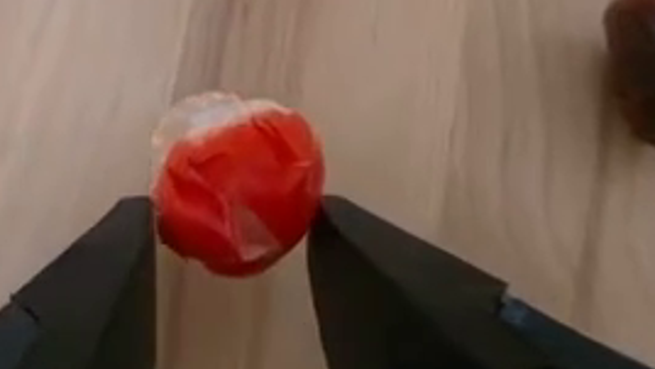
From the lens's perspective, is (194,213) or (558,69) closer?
(194,213)

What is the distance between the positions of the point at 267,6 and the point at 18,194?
0.052 meters

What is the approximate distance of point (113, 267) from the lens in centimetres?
8.1

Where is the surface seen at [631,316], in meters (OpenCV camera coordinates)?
(0.046, 0.020, 0.140)

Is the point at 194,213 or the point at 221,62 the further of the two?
the point at 221,62

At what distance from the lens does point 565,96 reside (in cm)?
14.4

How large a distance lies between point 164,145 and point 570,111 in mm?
74

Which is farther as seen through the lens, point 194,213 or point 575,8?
point 575,8

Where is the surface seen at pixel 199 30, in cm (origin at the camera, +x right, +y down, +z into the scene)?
(-2.1, -2.6, 13.0)

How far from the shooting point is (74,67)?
124mm

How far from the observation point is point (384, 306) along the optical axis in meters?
0.083

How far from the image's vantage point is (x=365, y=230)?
0.095 m

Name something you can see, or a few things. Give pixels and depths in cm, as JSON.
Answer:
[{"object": "tiny red-capped mushroom", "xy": [235, 182], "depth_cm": 9.6}]

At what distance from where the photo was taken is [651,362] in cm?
13.9

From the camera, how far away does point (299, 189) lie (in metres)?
0.099

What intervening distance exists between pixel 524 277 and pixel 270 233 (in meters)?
0.054

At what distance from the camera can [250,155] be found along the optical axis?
0.316 ft
